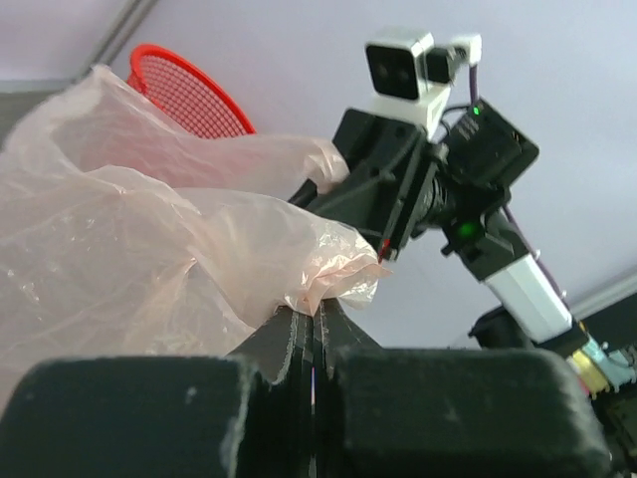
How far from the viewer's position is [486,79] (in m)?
0.694

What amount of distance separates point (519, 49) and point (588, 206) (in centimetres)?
32.9

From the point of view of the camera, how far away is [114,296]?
0.205 meters

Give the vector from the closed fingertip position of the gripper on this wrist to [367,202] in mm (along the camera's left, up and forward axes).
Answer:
(-35, 44, 109)

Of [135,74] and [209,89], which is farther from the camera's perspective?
[209,89]

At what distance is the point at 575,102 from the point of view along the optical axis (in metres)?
0.685

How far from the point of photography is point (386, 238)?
0.889 feet

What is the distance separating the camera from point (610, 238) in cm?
76.8

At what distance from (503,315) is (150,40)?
0.800 m

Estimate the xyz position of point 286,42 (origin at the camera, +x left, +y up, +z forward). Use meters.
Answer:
(0.062, 0.370, 0.723)

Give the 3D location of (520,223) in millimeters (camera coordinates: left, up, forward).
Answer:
(-404, 35, 783)

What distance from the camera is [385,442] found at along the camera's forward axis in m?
0.030

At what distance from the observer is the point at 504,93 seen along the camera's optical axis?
0.698 meters

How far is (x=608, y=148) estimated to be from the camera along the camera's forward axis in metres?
0.707

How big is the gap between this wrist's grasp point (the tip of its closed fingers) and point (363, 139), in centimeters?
15.3

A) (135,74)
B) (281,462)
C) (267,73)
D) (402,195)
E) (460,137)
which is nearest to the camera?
(281,462)

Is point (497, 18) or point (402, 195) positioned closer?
point (402, 195)

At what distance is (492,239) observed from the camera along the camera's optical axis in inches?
13.65

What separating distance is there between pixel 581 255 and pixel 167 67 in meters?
0.864

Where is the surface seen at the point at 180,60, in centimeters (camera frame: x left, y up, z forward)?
(23.3, 30.3, 65.0)

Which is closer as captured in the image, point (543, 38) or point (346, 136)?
point (346, 136)

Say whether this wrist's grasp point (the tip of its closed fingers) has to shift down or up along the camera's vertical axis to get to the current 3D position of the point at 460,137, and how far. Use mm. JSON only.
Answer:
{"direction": "up", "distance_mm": 101}

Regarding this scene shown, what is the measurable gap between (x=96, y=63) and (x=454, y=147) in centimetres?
77.8

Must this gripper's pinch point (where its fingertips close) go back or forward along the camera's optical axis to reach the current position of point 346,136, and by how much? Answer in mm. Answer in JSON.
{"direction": "forward", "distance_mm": 125}

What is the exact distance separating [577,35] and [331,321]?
30.94 inches

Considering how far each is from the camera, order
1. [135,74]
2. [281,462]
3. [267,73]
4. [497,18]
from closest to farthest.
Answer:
[281,462] < [135,74] < [497,18] < [267,73]

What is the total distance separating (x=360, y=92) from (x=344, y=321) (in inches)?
27.80
